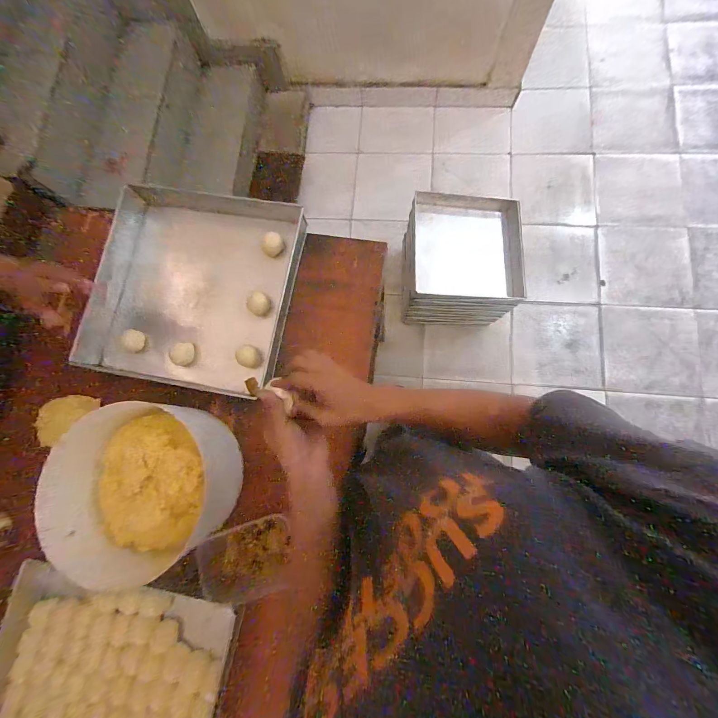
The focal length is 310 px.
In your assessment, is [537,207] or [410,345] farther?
[537,207]

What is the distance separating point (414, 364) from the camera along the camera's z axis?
1.536m

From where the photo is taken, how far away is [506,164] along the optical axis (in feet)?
5.451

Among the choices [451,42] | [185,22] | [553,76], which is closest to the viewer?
[185,22]

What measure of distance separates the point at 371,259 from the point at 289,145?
134.4cm

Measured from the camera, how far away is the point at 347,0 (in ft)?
4.753

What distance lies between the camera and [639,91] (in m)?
1.545

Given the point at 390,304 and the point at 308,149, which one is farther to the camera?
the point at 308,149

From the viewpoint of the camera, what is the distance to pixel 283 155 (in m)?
1.633

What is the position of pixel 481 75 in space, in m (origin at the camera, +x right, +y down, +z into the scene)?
(0.596, -1.384, 1.532)

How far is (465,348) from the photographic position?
148.1cm

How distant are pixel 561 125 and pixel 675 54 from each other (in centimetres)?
74.1

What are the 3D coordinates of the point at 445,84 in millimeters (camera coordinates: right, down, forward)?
(447, -1424, 1626)

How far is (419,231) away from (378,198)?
2.265 feet

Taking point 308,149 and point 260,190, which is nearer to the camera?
point 260,190

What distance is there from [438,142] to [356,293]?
1.460m

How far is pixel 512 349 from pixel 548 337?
18.2 centimetres

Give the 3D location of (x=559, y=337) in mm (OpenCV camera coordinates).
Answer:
(950, -102, 1486)

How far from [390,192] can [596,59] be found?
1.304 meters

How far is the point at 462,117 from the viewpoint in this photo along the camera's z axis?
1.650m

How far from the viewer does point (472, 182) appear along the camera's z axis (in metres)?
1.726

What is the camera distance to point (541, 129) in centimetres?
164.5

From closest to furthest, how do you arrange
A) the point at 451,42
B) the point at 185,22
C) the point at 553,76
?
the point at 185,22
the point at 451,42
the point at 553,76
